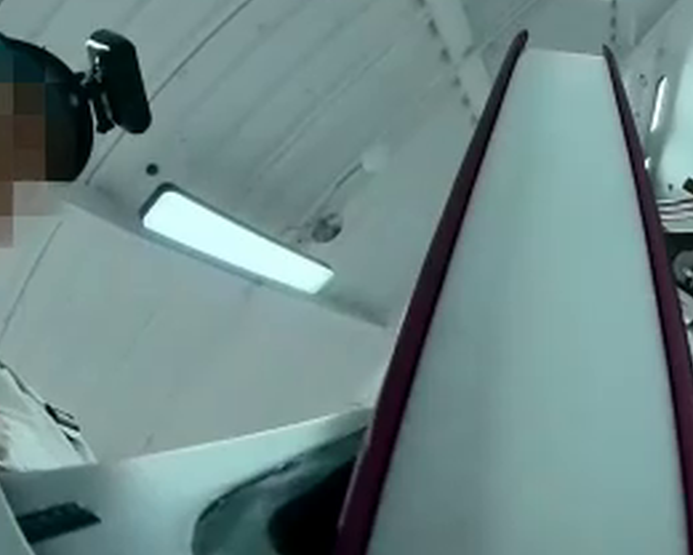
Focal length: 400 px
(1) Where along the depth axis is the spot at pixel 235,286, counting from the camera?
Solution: It's 2673 mm away.
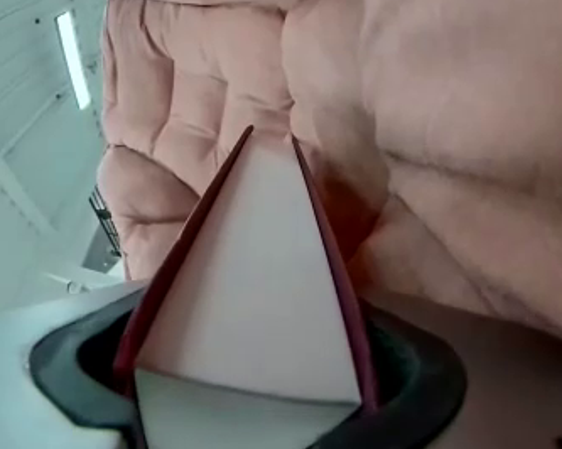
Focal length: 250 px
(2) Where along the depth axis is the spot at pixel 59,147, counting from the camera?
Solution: It's 2630 mm away.
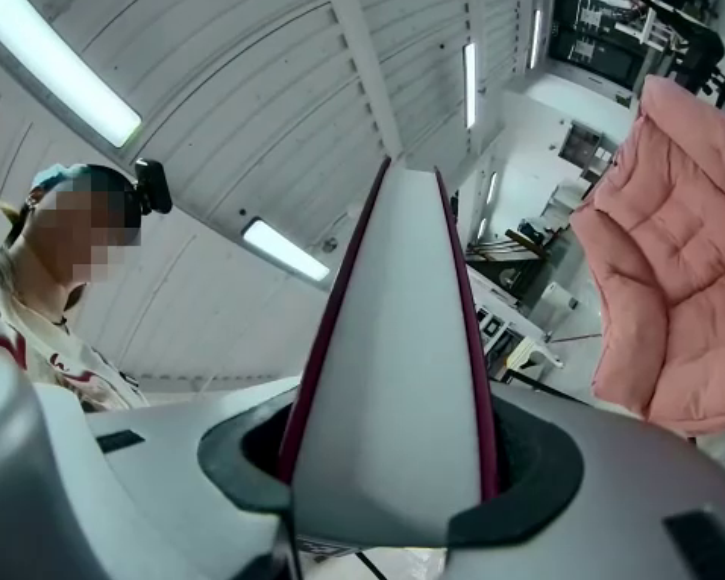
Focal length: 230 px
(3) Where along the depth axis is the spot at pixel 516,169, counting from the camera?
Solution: It's 4013 mm away.
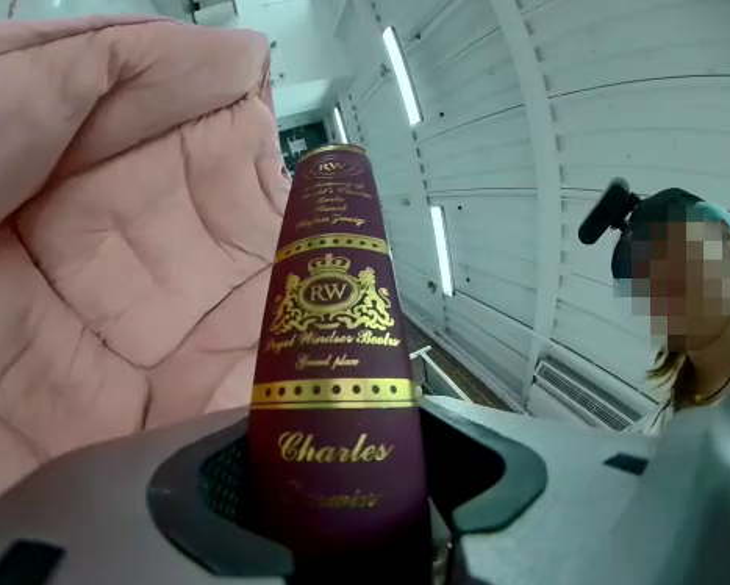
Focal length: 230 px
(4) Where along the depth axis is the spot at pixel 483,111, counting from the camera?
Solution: It's 2100 mm away.
